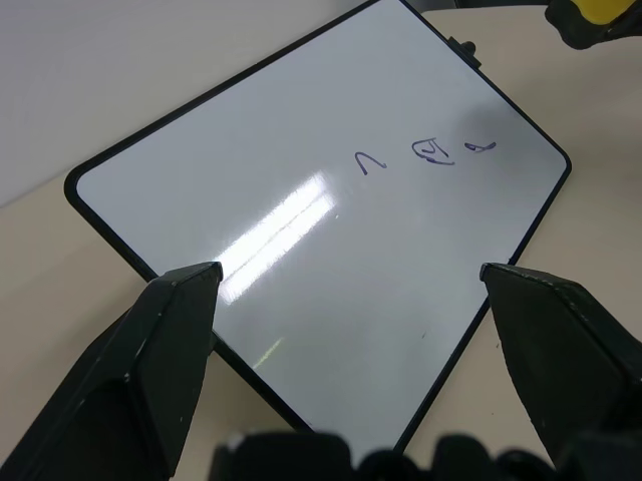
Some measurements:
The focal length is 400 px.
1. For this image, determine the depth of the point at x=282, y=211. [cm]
20.7 centimeters
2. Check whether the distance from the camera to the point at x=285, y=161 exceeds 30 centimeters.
no
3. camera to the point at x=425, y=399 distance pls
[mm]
196 millimeters
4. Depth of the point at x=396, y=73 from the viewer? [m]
0.278 meters
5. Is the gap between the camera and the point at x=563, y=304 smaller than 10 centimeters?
yes
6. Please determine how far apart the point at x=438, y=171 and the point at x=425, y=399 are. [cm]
14.1 centimeters
